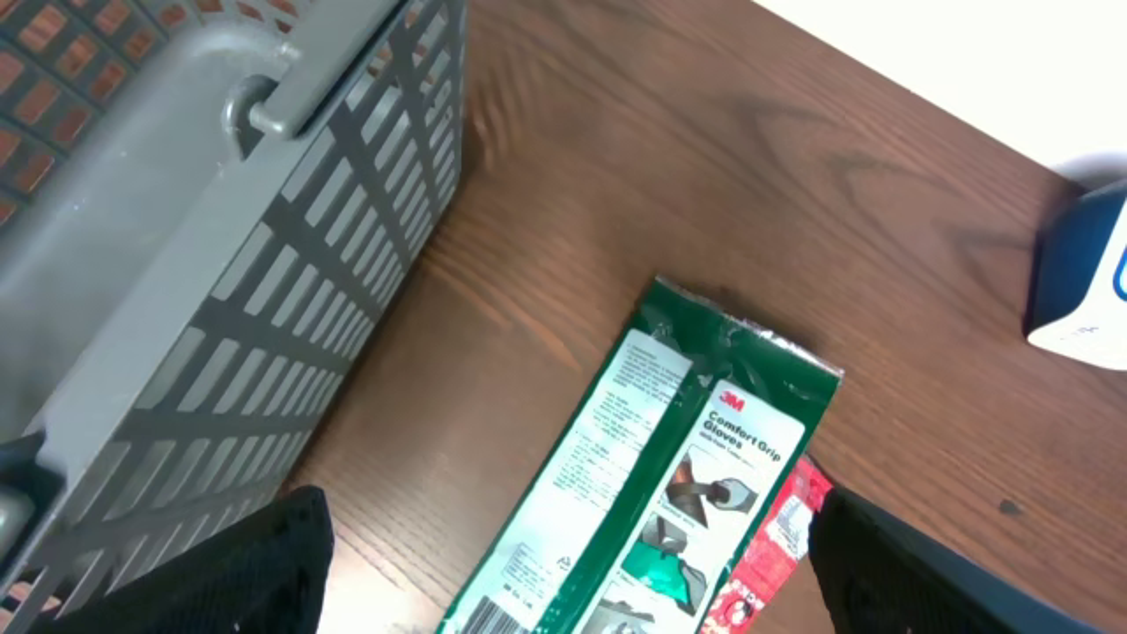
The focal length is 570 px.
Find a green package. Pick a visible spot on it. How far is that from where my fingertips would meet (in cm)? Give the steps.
Where the fingertips would meet: pixel (561, 519), depth: about 9.5 cm
Green package: pixel (631, 525), depth: about 35.3 cm
Ahead = object depth - fingertip depth = 35.3 - 9.5 = 25.8 cm
Right of the fingertips: about 4.1 cm
Down from the fingertips: about 9.5 cm
Total distance = sqrt(ahead^2 + right^2 + down^2) = sqrt(25.8^2 + 4.1^2 + 9.5^2) = 27.8 cm
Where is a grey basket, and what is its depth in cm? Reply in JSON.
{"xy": [224, 203], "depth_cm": 16.2}
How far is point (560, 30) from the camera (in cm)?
46.5
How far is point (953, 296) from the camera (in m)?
0.443
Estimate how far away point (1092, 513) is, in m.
0.415
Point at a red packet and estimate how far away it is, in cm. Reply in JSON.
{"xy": [772, 555], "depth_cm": 35.8}
